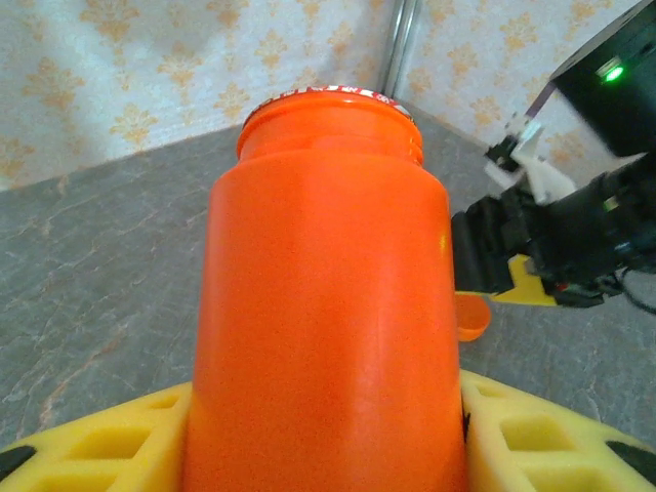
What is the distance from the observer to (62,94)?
0.427m

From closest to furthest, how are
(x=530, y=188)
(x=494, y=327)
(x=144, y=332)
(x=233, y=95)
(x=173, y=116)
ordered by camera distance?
1. (x=530, y=188)
2. (x=144, y=332)
3. (x=494, y=327)
4. (x=173, y=116)
5. (x=233, y=95)

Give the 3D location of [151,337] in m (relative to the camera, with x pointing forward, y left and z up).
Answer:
(0.330, 0.141, -0.075)

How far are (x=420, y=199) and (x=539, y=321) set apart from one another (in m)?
0.392

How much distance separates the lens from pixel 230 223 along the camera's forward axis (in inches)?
2.76

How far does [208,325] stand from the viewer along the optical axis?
69 millimetres

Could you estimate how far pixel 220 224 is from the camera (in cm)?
7.2

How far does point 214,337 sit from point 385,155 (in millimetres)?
45

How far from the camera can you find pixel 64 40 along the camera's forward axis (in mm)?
401

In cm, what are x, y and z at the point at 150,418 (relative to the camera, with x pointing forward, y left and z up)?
(6.9, 3.0, -3.0)

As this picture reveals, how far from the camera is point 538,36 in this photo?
0.582 meters

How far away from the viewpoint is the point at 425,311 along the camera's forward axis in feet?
0.218

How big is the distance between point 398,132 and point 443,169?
54.1cm

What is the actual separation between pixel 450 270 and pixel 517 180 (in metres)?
0.256

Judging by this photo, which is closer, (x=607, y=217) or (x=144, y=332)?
(x=607, y=217)

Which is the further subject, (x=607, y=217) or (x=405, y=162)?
(x=607, y=217)

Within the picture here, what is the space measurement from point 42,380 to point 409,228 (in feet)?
1.088

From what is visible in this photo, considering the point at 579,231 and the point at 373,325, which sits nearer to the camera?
the point at 373,325

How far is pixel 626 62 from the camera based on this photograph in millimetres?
188

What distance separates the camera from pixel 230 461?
6.1 cm

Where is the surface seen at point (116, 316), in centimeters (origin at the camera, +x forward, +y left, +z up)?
(34.1, 17.6, -5.9)

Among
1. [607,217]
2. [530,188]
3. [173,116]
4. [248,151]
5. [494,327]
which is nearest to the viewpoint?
[248,151]

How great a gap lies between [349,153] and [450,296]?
32 millimetres
